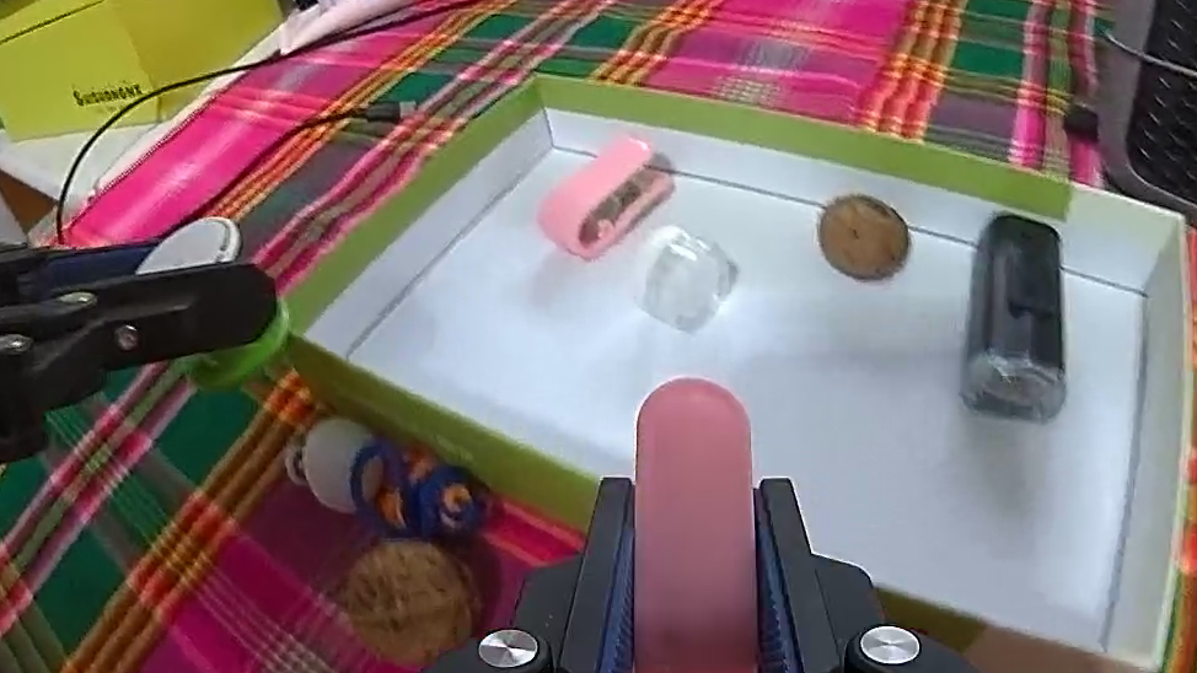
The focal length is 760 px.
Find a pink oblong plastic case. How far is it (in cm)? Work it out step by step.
Pixel: (585, 216)
Edge pixels: (552, 241), (653, 161)
Size in the image = sqrt((653 - 552)^2 + (241 - 161)^2) = 129 px
True size ≈ 4.4 cm
Depth = focal length * true size / size in the image = 760 * 4.4 / 129 = 25.9 cm
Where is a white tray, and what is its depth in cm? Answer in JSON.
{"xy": [1043, 532], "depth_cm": 16.9}
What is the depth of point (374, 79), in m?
0.38
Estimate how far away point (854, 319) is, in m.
0.23
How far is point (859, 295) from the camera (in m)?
0.23
